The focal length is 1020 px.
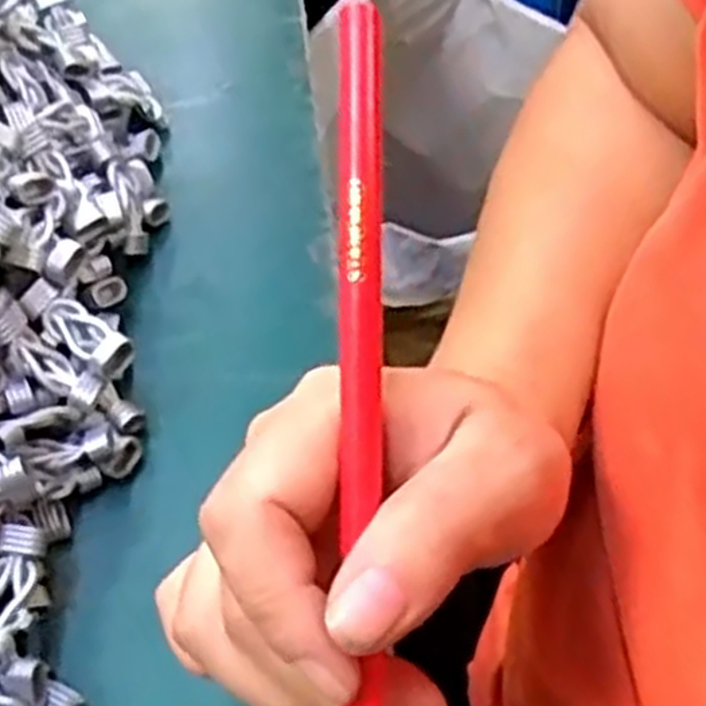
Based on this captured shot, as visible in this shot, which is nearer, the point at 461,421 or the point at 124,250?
the point at 461,421

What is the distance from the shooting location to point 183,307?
15.66 inches

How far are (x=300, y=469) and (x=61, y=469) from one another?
0.161 m

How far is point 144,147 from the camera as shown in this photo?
1.419 feet

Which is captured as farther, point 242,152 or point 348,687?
point 242,152

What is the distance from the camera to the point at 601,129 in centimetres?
32.6

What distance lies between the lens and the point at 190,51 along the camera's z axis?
484 mm

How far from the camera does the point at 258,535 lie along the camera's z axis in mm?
196

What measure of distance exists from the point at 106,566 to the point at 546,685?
0.147m

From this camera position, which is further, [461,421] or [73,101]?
[73,101]

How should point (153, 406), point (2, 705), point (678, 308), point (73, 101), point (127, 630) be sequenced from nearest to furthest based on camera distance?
point (678, 308), point (2, 705), point (127, 630), point (153, 406), point (73, 101)

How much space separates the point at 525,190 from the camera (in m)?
0.335

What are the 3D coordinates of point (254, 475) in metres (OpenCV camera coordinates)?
(-0.019, 0.024, 0.202)

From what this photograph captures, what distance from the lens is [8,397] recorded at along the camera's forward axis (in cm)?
33.6

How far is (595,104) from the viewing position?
335 mm

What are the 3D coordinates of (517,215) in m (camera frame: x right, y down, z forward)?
(0.052, -0.043, 0.329)

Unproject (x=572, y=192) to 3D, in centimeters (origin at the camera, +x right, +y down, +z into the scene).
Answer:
(6.8, -4.9, 31.9)

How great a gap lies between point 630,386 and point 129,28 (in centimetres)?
33.2

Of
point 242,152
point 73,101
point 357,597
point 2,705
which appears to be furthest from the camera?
point 242,152

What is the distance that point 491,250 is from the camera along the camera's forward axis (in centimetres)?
32.8

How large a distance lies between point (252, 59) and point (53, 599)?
26.7cm

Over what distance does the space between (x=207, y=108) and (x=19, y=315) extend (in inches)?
6.55

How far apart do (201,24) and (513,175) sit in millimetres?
216
